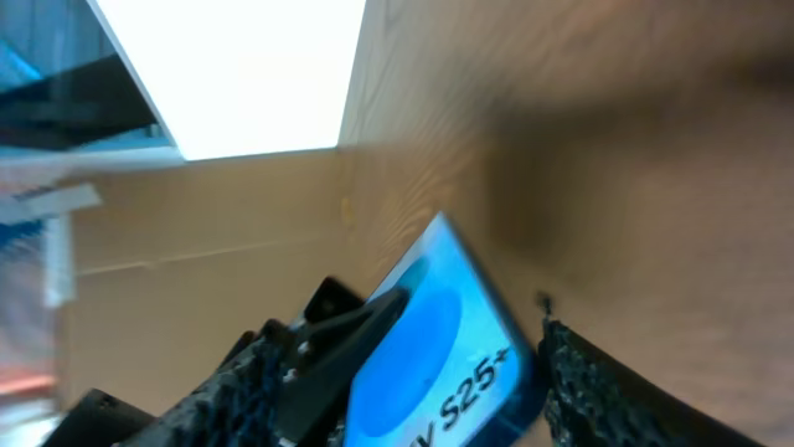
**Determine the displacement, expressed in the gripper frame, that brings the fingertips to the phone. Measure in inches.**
Right by 0.5 inches, down by 0.3 inches, forward by 0.1 inches

